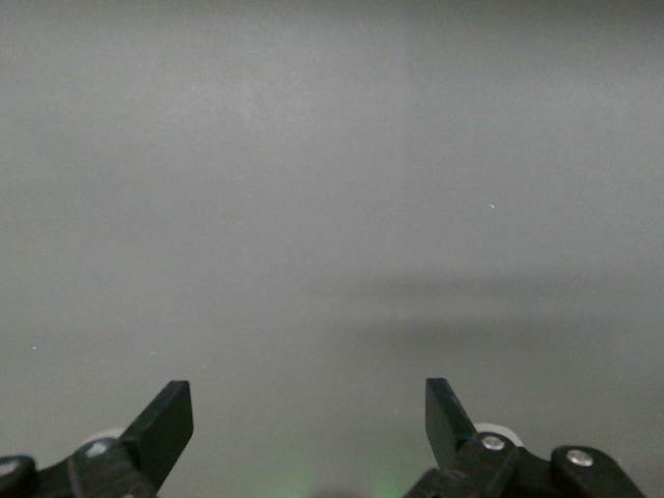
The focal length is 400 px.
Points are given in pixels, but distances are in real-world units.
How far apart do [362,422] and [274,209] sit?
14.12 inches

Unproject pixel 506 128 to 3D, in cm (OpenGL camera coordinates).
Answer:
(23.0, 16.8, -53.5)

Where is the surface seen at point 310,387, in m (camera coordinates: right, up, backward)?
(-0.038, -0.207, -0.622)

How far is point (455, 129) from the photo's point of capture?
1.764 ft

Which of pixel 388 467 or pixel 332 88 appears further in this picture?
pixel 388 467

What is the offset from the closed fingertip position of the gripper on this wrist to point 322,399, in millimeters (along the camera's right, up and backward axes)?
(-10, -166, -461)

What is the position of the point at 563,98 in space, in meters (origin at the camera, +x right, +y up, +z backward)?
(0.301, 0.205, -0.525)

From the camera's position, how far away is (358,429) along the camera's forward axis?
2.077 feet

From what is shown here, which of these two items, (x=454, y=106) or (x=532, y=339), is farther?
(x=532, y=339)

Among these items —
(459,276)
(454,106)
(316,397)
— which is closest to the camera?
(454,106)

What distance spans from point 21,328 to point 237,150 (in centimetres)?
43.9

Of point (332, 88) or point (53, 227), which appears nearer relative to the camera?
point (332, 88)

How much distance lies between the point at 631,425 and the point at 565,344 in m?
0.175

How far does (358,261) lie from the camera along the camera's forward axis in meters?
0.579

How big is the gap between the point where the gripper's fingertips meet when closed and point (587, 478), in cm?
10.1

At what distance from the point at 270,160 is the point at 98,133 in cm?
24.3

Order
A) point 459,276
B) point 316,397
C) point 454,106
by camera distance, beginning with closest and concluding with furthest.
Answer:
point 454,106
point 459,276
point 316,397

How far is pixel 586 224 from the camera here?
557 millimetres

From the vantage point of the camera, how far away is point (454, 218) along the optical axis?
22.12 inches

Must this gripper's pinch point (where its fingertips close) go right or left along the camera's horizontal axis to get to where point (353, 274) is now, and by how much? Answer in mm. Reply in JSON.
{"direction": "right", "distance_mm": 36}

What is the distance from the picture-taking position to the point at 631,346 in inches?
23.28

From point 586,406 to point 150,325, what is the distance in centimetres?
67.9

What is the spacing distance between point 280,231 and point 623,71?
49.9 cm

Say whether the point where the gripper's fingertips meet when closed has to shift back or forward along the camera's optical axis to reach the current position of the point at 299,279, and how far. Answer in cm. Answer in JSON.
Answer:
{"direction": "forward", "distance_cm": 42.3}

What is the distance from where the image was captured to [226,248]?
58.1 centimetres

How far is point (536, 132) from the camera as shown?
21.07 inches

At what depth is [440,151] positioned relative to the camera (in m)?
0.544
